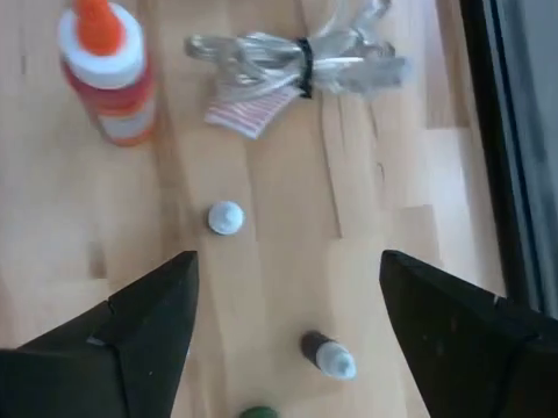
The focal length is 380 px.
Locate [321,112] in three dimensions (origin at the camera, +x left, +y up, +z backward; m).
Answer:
(-0.028, 0.065, -0.255)

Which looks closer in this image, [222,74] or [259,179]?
[222,74]

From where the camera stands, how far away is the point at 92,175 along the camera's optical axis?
0.209 m

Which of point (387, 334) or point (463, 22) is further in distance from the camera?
point (463, 22)

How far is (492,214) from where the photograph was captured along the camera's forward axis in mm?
291

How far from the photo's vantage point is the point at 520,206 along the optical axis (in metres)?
0.280

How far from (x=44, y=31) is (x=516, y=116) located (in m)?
0.317

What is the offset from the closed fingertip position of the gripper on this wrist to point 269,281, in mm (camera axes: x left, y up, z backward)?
(12, -27, -126)

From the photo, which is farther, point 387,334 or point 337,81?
point 387,334

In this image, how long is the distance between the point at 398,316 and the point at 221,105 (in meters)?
0.148

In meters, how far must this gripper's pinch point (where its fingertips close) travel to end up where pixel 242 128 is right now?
0.110

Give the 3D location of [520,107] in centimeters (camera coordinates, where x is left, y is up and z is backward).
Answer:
(-17.6, 7.4, -28.2)

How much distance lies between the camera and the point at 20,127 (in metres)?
0.200

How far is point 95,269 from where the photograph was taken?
0.206 metres

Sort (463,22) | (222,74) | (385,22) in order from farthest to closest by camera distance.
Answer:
(463,22), (385,22), (222,74)

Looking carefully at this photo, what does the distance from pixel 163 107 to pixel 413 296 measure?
184mm

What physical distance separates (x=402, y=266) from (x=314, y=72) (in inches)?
6.14

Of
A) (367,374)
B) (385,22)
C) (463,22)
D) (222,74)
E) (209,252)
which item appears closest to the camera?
(222,74)

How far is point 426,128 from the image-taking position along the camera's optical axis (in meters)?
0.279

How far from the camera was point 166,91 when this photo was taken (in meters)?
0.225

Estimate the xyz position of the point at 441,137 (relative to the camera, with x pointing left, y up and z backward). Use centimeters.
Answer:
(-11.9, 5.3, -28.2)

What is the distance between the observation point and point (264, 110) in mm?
205

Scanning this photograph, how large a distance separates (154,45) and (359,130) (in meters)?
0.143

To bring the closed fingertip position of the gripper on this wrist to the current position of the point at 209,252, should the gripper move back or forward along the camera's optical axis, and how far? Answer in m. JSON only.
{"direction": "forward", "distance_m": 0.116}

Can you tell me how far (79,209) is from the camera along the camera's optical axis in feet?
0.676

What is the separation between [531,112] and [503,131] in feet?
0.108

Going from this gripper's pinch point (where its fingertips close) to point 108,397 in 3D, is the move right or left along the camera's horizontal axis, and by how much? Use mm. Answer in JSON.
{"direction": "left", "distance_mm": 31}
